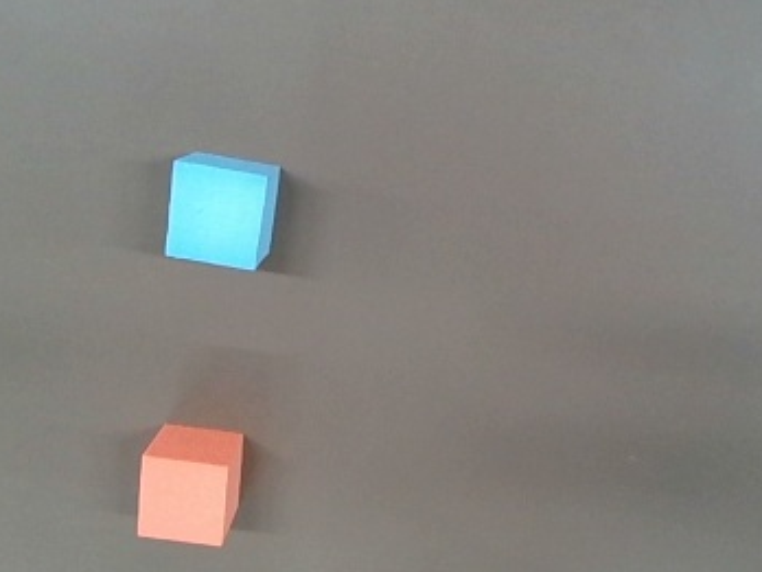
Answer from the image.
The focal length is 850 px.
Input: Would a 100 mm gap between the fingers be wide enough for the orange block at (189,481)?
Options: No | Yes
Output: Yes
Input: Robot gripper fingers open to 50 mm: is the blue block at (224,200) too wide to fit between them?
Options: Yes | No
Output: Yes
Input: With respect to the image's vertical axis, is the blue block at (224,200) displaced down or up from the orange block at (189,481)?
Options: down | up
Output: up
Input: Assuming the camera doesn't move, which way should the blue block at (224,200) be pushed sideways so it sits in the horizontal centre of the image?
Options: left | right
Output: right
